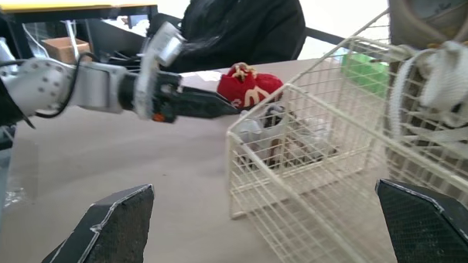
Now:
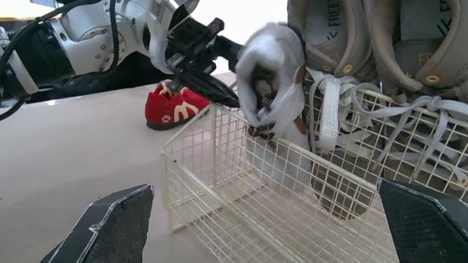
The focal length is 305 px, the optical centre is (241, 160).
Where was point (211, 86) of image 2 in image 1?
moved
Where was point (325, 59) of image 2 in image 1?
[433, 35]
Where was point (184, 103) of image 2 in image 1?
[256, 87]
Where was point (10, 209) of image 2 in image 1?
[86, 177]
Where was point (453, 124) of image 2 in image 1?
out of view
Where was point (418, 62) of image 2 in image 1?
out of view
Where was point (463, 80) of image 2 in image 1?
out of view
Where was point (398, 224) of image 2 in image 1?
on the gripper
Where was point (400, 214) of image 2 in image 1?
on the gripper
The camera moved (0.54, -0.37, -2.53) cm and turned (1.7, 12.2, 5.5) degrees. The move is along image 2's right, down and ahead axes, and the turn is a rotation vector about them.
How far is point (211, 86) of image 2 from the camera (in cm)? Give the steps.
In image 1: it moved, so can't triangulate
Depth ≈ 29.0 cm
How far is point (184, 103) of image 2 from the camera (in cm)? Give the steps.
In image 1: (256, 87)
Lens distortion: small
Corrected for the turn = (256, 87) rotated by (-1.7, -12.2, -5.5) degrees = (184, 98)
Disparity in y = 98 - 103 = -5 px, too small to triangulate
Depth ≈ 53.4 cm
